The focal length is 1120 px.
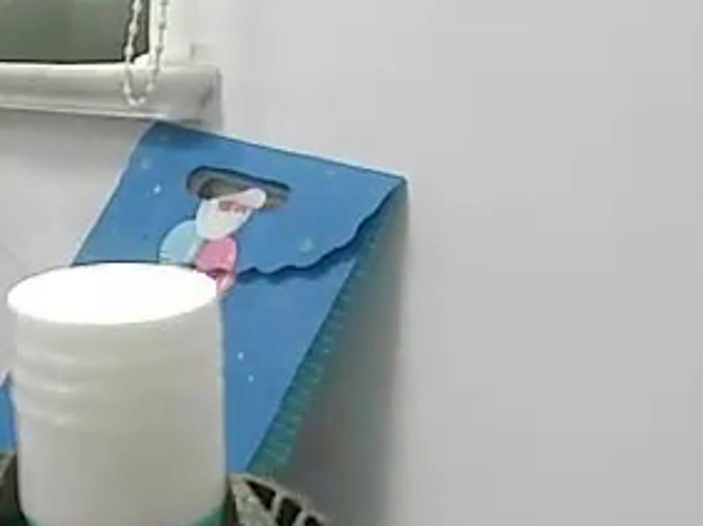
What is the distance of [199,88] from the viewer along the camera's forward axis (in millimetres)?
622

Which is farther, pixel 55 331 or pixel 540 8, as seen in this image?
pixel 540 8

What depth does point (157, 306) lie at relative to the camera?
0.114 metres

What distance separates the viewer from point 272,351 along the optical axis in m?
0.532

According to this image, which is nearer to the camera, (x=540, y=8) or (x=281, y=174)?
(x=540, y=8)

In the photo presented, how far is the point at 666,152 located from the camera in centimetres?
47.2

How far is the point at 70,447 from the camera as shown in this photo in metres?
0.112

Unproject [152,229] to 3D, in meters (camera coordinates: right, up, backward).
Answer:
(-0.109, 0.019, -0.609)

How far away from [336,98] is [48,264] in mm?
280

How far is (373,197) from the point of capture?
0.546 m

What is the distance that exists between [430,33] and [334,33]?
0.193 feet

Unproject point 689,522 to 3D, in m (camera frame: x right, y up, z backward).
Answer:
(0.136, -0.106, -0.481)

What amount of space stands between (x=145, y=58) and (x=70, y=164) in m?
0.104

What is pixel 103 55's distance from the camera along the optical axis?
2.357 feet

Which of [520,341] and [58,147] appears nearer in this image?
[520,341]

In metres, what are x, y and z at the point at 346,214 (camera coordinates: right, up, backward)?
(-0.002, 0.024, -0.548)

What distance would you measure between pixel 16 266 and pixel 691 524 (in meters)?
0.490

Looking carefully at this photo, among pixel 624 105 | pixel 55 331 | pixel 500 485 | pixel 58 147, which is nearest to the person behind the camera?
pixel 55 331

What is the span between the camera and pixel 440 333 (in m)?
0.548

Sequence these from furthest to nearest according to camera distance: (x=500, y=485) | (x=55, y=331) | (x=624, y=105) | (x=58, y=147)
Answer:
(x=58, y=147) > (x=500, y=485) > (x=624, y=105) > (x=55, y=331)

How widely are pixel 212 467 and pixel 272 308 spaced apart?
1.394 feet

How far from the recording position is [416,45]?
54.2cm

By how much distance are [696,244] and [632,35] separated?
0.088 meters
